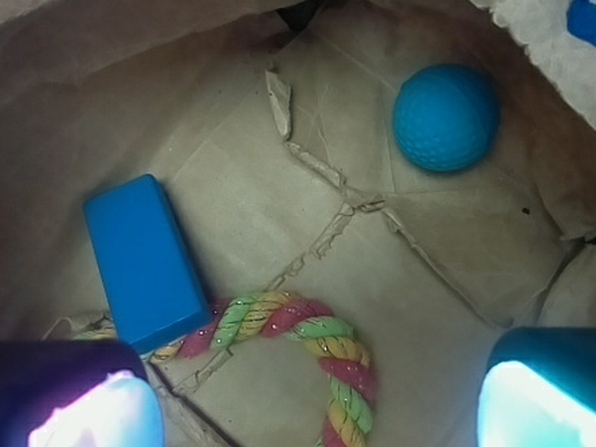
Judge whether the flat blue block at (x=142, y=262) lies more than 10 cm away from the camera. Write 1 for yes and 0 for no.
1
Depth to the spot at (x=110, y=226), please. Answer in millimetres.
163 mm
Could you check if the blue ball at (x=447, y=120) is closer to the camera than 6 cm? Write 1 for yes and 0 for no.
0
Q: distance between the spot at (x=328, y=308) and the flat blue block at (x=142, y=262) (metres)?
0.070 m
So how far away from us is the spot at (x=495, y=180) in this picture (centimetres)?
18.7 cm
